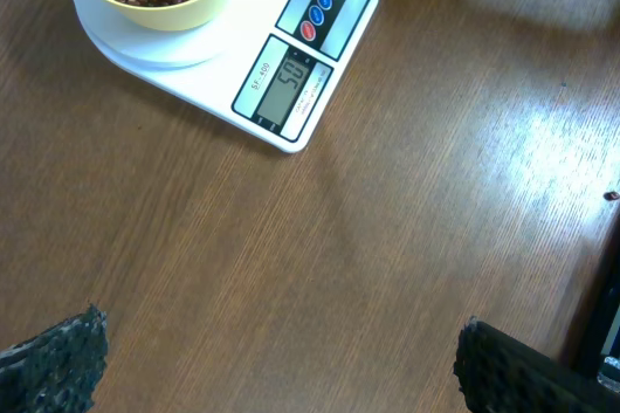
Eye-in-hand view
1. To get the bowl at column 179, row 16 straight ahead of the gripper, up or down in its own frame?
up
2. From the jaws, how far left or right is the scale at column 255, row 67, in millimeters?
left 24 mm
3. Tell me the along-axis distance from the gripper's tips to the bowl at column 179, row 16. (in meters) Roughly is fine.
0.19 m
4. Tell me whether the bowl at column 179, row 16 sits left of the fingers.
yep
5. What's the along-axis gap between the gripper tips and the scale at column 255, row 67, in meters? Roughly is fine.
0.23 m
